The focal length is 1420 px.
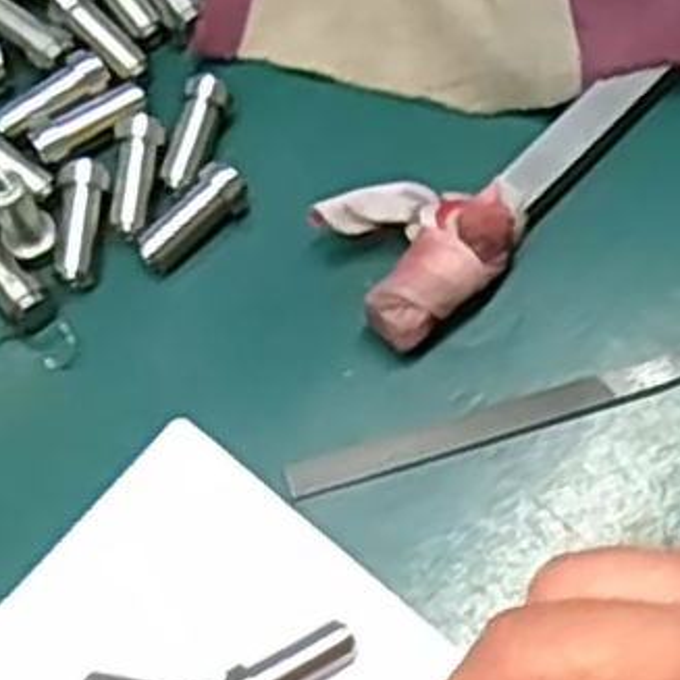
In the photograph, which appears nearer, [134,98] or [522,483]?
[522,483]

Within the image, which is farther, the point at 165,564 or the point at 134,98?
the point at 134,98

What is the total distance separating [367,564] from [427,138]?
0.101 metres

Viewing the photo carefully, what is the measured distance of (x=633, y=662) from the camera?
0.216m

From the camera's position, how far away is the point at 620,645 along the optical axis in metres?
0.220

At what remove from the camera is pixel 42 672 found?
0.276 meters

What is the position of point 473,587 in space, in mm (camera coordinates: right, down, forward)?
(27, 50, 283)

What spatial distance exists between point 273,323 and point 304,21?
74 millimetres

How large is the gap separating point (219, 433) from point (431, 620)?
0.196 feet

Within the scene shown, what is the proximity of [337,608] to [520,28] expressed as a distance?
138 millimetres

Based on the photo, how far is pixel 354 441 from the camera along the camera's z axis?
298 mm

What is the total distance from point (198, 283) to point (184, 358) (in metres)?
0.018

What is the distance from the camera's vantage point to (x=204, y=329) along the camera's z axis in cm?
31.2

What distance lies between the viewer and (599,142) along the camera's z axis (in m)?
0.316

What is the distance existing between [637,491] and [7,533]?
0.429 feet

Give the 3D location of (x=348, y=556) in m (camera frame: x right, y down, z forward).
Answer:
(0.002, 0.044, 0.287)

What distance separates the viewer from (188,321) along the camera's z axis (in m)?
0.313

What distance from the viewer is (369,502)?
0.292 meters

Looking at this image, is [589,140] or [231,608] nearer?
[231,608]

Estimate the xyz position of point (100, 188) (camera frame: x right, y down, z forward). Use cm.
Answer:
(-5.2, -3.3, 31.7)

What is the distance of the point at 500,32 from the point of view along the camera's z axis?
326 mm
